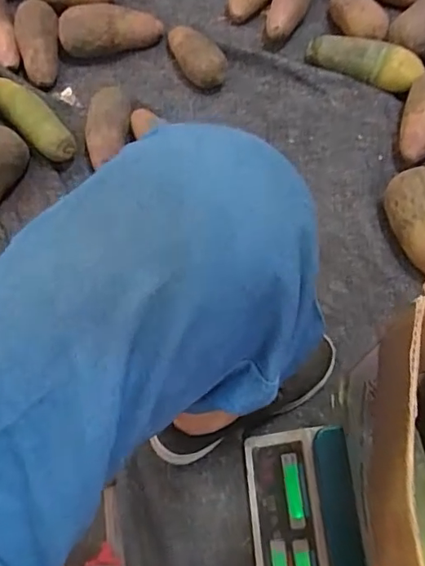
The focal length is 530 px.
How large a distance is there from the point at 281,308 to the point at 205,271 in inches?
1.83

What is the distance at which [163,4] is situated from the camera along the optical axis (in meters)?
0.97

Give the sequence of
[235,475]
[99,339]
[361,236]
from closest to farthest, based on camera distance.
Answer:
[99,339] < [235,475] < [361,236]

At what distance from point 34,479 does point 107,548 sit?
0.36m

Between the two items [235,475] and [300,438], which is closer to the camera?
[300,438]

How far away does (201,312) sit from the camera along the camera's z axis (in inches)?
9.28

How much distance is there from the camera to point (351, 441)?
0.53 m

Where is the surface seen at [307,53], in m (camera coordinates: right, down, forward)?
(0.153, -0.369, 0.855)

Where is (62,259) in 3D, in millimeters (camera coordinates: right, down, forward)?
(-70, -11, 247)

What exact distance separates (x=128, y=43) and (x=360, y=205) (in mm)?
474

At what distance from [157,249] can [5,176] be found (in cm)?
62.8

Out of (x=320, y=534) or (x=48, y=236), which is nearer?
(x=48, y=236)

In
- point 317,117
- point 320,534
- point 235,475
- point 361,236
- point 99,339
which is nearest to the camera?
point 99,339

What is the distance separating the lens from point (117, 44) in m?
0.88

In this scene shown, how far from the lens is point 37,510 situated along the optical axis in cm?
30.4

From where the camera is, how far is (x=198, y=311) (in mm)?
235

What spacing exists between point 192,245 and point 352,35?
77.4 centimetres

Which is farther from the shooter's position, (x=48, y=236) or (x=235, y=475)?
(x=235, y=475)

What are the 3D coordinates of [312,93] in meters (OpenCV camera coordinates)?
(0.159, -0.302, 0.847)

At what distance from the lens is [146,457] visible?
642 millimetres

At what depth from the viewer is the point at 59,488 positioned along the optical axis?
288 millimetres

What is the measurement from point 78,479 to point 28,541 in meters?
0.08

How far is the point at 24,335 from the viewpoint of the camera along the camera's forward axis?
10.03 inches
